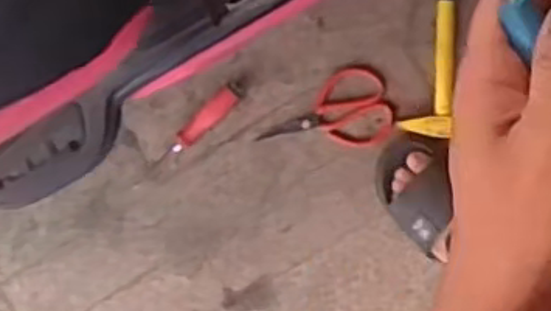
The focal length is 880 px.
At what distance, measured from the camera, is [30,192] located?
3.325ft

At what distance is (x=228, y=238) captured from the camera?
1269 millimetres

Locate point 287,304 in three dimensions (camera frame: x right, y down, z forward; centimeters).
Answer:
(1.8, 20.9, 124.9)

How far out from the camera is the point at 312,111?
121.6 centimetres

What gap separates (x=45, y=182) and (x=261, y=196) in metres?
0.34

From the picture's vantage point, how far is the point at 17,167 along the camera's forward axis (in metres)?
0.97

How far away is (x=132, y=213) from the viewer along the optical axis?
1.28 meters

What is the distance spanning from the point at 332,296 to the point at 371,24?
1.258ft

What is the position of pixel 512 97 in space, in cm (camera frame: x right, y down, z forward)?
(8.7, -2.1, 31.6)

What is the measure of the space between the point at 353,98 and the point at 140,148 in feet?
1.05

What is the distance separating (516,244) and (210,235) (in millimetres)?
986

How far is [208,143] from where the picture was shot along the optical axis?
4.098ft

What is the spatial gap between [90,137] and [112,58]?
0.501ft

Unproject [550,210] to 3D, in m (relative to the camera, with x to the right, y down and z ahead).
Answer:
(0.094, 0.019, 0.298)

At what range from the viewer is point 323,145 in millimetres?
1223

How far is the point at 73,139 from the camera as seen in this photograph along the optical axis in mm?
975

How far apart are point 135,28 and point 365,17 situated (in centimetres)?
46.3

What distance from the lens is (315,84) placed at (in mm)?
1211
